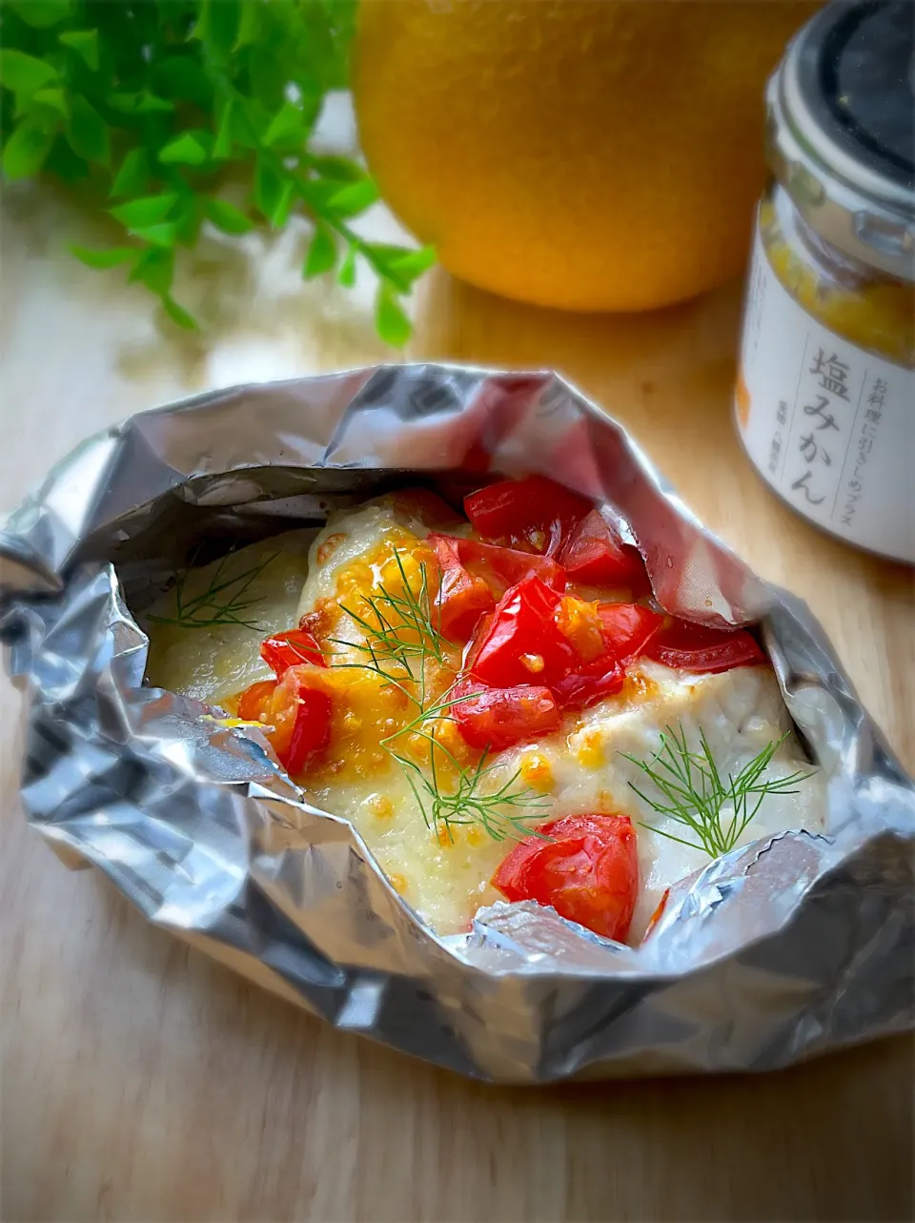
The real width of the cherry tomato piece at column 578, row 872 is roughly 0.9 in.
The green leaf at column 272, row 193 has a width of 0.4 in.
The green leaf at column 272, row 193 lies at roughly 17.9 in from the camera.
